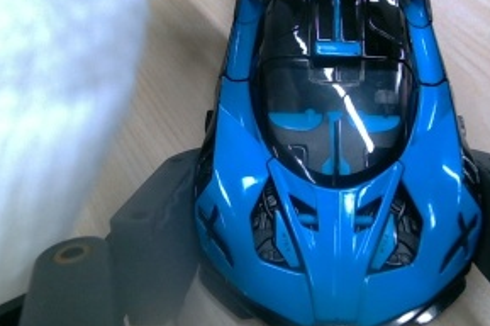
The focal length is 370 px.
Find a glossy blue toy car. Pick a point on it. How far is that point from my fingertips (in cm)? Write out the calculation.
Where the fingertips would meet: at (327, 172), depth ≈ 11.2 cm
Glossy blue toy car: at (336, 207), depth ≈ 7.4 cm
Ahead = object depth - fingertip depth = 7.4 - 11.2 = -3.8 cm
Right of the fingertips ≈ -0.1 cm
Down from the fingertips ≈ 0.5 cm
Straight-line distance = √(ahead² + right² + down²) = √((-3.8)² + (-0.1)² + 0.5²) = 3.8 cm
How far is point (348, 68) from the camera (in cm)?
8.2
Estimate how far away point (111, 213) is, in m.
0.102
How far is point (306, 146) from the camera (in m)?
0.078
